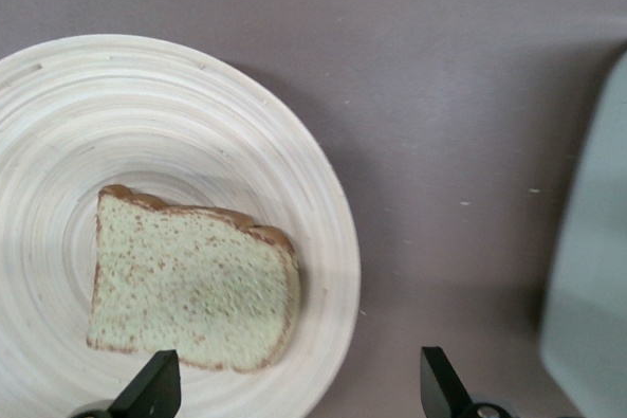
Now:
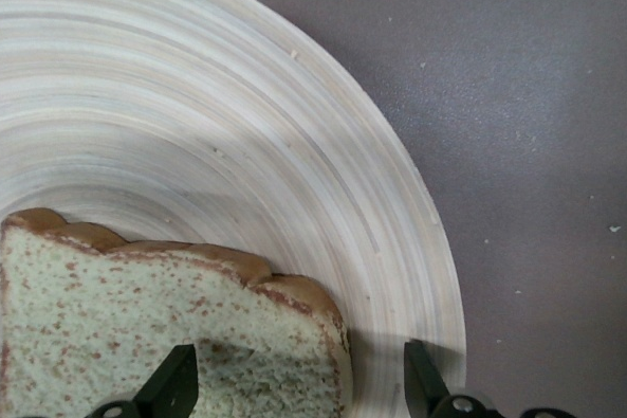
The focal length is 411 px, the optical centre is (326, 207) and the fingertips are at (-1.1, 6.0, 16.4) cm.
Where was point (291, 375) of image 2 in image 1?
[263, 281]
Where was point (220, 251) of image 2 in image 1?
[224, 210]
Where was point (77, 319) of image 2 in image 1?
[141, 248]
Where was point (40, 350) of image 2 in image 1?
[118, 268]
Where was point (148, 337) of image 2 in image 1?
[182, 259]
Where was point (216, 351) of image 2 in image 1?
[221, 268]
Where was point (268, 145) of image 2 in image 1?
[252, 150]
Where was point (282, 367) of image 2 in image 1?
[258, 276]
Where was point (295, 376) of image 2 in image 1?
[265, 281]
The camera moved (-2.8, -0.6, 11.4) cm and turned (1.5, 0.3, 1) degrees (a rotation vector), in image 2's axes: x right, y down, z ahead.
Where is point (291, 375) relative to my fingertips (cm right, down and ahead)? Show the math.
Same point in image 1: (263, 281)
Lens distortion: small
With the camera's turn undone = (263, 281) rotated by (-1.5, -0.3, -1) degrees = (262, 293)
Disparity in y = 293 - 375 = -82 px
Pixels from centre = 293 - 207 = 86 px
Depth = (focal length * move down - pixels from centre * move ahead) / disparity = (411 * (-0.6) - 86 * 11.4) / (-82) = (-246.6 - 980.4) / (-82) = -1227 / (-82) = 15.0 cm
Right of the camera = (x - centre x) * depth / focal length = (291 - 326) * 15.0 / 411 = -1.3 cm
Down from the camera = (y - centre y) * depth / focal length = (375 - 207) * 15.0 / 411 = 6.1 cm
Offset = (right, down, depth) - fingertips = (-1.3, 6.1, 15.0) - (-1.1, 6.0, 16.4) = (-0.2, 0.1, -1.4) cm
Is that point where the fingertips would close? yes
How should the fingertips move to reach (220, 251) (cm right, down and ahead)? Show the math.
Same point in image 1: (224, 210)
Lens distortion: small
With the camera's turn undone = (224, 210) rotated by (-1.5, -0.3, -1) degrees = (222, 223)
Disparity in y = 223 - 251 = -28 px
Pixels from centre = 223 - 207 = 16 px
Depth = (focal length * move down - pixels from centre * move ahead) / disparity = (411 * (-0.6) - 16 * 11.4) / (-28) = (-246.6 - 182.4) / (-28) = -429 / (-28) = 15.3 cm
Right of the camera = (x - centre x) * depth / focal length = (220 - 326) * 15.3 / 411 = -3.9 cm
Down from the camera = (y - centre y) * depth / focal length = (251 - 207) * 15.3 / 411 = 1.6 cm
Offset = (right, down, depth) - fingertips = (-3.9, 1.6, 15.3) - (-1.1, 6.0, 16.4) = (-2.8, -4.4, -1.1) cm
Is that point where the fingertips would close? no
